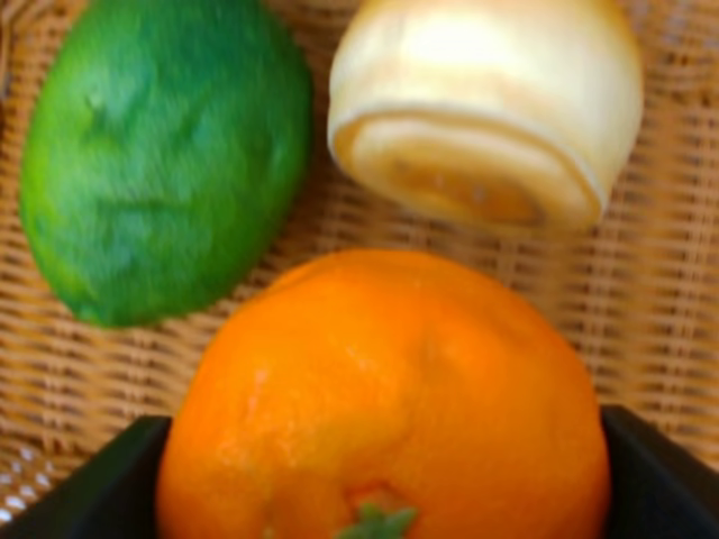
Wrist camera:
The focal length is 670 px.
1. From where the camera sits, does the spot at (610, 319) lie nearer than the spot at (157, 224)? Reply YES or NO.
NO.
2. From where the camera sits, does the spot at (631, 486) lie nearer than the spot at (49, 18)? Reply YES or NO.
YES.
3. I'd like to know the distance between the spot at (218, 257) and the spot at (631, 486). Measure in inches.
3.8
